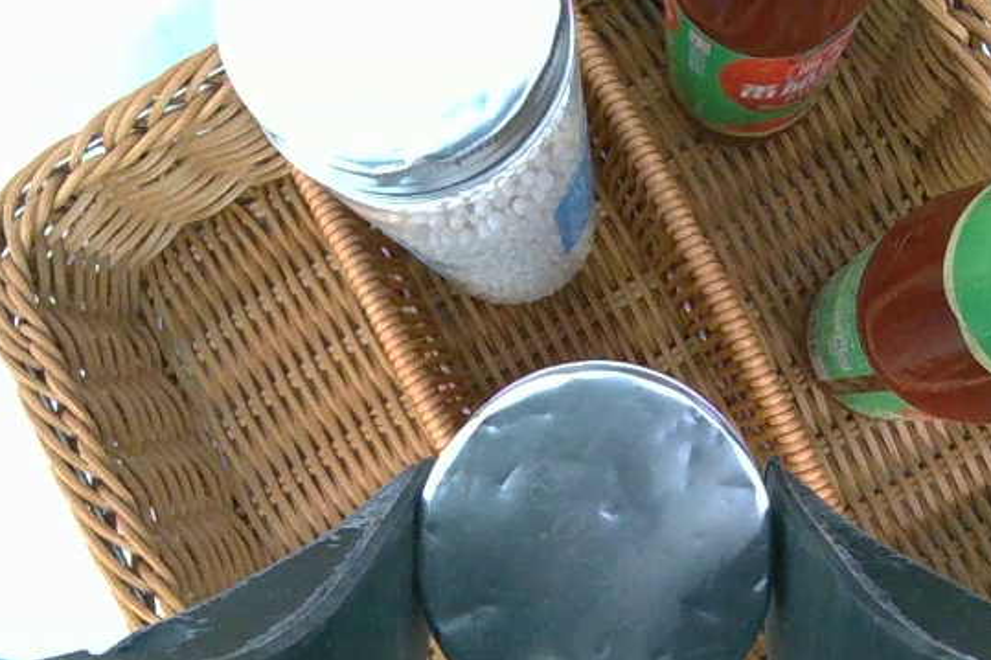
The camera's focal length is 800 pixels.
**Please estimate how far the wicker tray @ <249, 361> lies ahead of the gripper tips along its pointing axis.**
Something like 10.3 cm.

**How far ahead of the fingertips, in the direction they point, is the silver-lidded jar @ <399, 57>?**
4.1 cm ahead.

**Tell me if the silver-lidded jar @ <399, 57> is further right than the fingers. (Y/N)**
N

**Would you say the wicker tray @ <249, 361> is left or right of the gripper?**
Pretty sure it's left.

